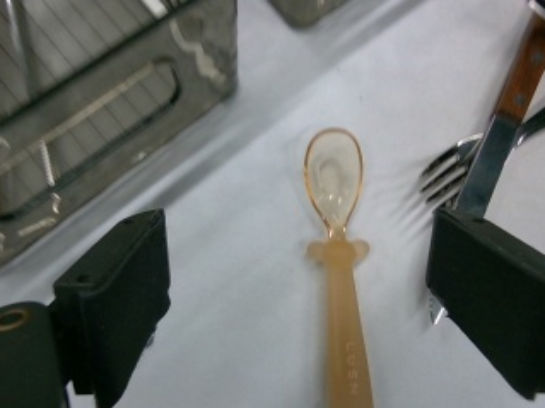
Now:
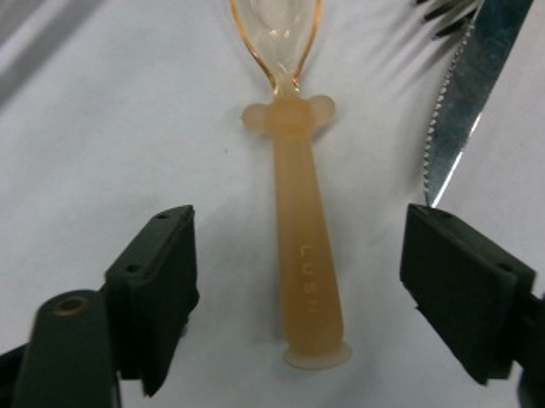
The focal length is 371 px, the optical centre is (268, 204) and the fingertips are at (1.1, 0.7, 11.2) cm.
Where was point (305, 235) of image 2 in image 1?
[349, 335]
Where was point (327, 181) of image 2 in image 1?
[362, 297]
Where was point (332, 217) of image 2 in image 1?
[366, 323]
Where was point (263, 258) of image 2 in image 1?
[313, 350]
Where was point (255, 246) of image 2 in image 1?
[306, 340]
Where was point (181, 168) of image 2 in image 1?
[259, 279]
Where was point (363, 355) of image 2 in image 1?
out of view
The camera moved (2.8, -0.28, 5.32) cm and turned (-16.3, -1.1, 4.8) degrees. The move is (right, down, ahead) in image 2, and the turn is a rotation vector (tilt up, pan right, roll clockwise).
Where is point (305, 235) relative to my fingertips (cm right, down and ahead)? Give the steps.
Match in image 1: (349, 335)
Lens distortion: small
With the camera's turn undone = (349, 335) rotated by (16.3, 1.1, -4.8) degrees = (358, 218)
Shift in x = 358 - 305 = 53 px
Pixels from centre = 358 - 268 = 90 px
Depth = (focal length · move right - pixels from centre · move ahead) / shift = (371 · 2.8 - 90 · 5.32) / 53 = (1038.8 - 478.8) / 53 = 560 / 53 = 10.6 cm
Right of the camera = (x - centre x) · depth / focal length = (305 - 268) · 10.6 / 371 = 1.1 cm
Down from the camera = (y - centre y) · depth / focal length = (235 - 204) · 10.6 / 371 = 0.9 cm
Offset = (right, down, depth) - fingertips = (1.1, 0.9, 10.6) - (1.1, 0.7, 11.2) = (0.0, 0.2, -0.6) cm
Between the fingers? yes
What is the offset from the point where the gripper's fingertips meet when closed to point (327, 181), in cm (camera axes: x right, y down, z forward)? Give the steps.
Match in image 1: (362, 297)
Lens distortion: small
With the camera's turn undone = (362, 297) rotated by (16.3, 1.1, -4.8) degrees = (370, 182)
Shift in x = 370 - 327 = 43 px
Pixels from centre = 370 - 268 = 102 px
Depth = (focal length · move right - pixels from centre · move ahead) / shift = (371 · 2.8 - 102 · 5.32) / 43 = (1038.8 - 542.64) / 43 = 496.16 / 43 = 11.5 cm
Right of the camera = (x - centre x) · depth / focal length = (327 - 268) · 11.5 / 371 = 1.8 cm
Down from the camera = (y - centre y) · depth / focal length = (181 - 204) · 11.5 / 371 = -0.7 cm
Offset = (right, down, depth) - fingertips = (1.8, -0.7, 11.5) - (1.1, 0.7, 11.2) = (0.7, -1.4, 0.3) cm
Between the fingers? maybe
